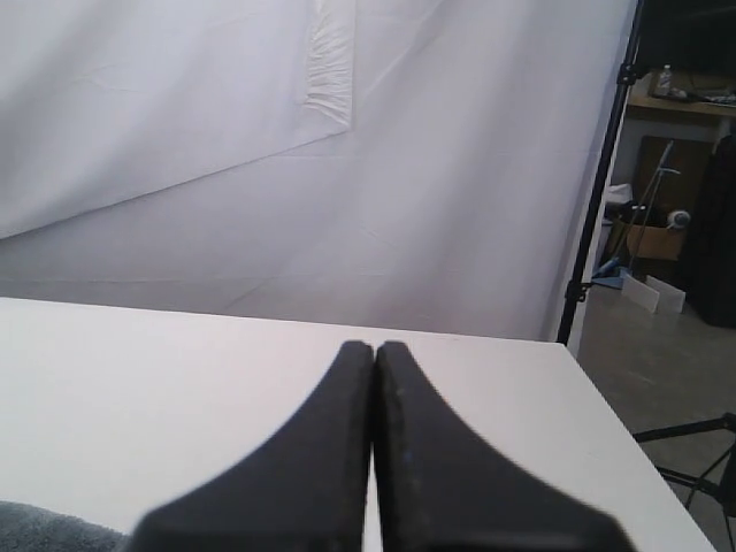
The towel @ (x=52, y=531) — depth (centimeters)?
33.6

Is the surface at (x=483, y=244) located more distant from the camera compared to the surface at (x=683, y=488)?
no

What's farther from the viewpoint: the surface at (x=73, y=106) or the surface at (x=285, y=305)?
surface at (x=285, y=305)

